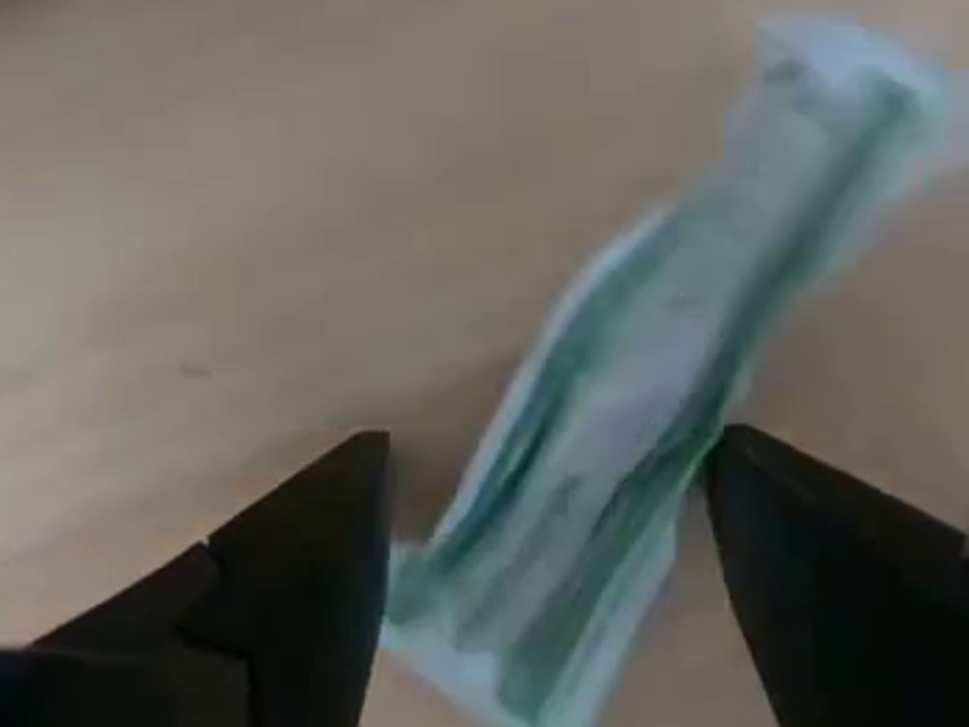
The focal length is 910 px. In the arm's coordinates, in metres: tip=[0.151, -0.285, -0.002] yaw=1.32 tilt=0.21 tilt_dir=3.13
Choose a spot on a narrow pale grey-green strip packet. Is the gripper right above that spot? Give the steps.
Narrow pale grey-green strip packet: at (683, 405)
Where the gripper would land: (546, 452)
Offset right in the image ≈ 0.016 m
Offset up in the image ≈ 0.006 m
Image right, in the arm's axes = (cos(yaw), sin(yaw)) = (cos(1.32), sin(1.32)) = (0.248, 0.969)
Image up, in the arm's axes = (-sin(yaw), cos(yaw)) = (-0.969, 0.248)
Move = offset right * image right + offset up * image up = 0.016 * (0.248, 0.969) + 0.006 * (-0.969, 0.248) = (-0.002, 0.017) m
Goal = tip + move = (0.151, -0.285) + (-0.002, 0.017) = (0.149, -0.268) m
Distance to move = sqrt((-0.002)^2 + 0.017^2) = 0.017 m
Lined up (within 0.02 m)? 0.017 < 0.02, so yes
